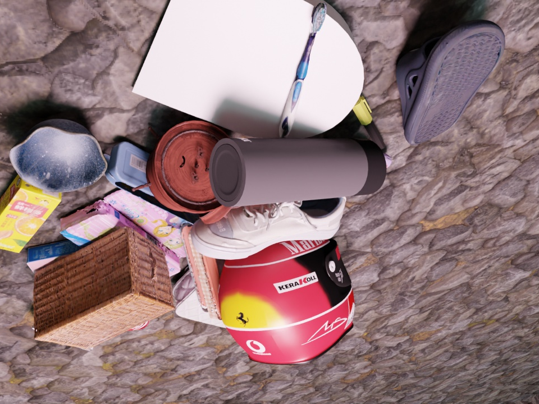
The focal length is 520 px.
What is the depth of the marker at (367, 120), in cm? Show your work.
Edge pixels: (358, 100), (383, 151)
True span parallel to the image plane: about 8.6 cm
Span in pixels = sqrt((383 - 358)^2 + (151 - 100)^2) = 57 px
Depth = focal length * true span / span in pixels = 520 * 8.6 / 57 = 78.5 cm
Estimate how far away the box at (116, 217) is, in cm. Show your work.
Edge pixels: (61, 218), (184, 257)
True span parallel to the image plane: about 21.1 cm
Span in pixels = sqrt((184 - 61)^2 + (257 - 218)^2) = 129 px
Depth = focal length * true span / span in pixels = 520 * 21.1 / 129 = 85.1 cm
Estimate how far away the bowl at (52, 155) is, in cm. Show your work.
Edge pixels: (9, 159), (105, 159)
True span parallel to the image plane: about 12.0 cm
Span in pixels = 105 - 9 = 96 px
Depth = focal length * true span / span in pixels = 520 * 12.0 / 96 = 65.0 cm
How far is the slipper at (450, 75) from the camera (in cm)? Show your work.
Edge pixels: (400, 99), (504, 44)
True span parallel to the image plane: about 15.9 cm
Span in pixels = sqrt((504 - 400)^2 + (99 - 44)^2) = 118 px
Depth = focal length * true span / span in pixels = 520 * 15.9 / 118 = 70.1 cm
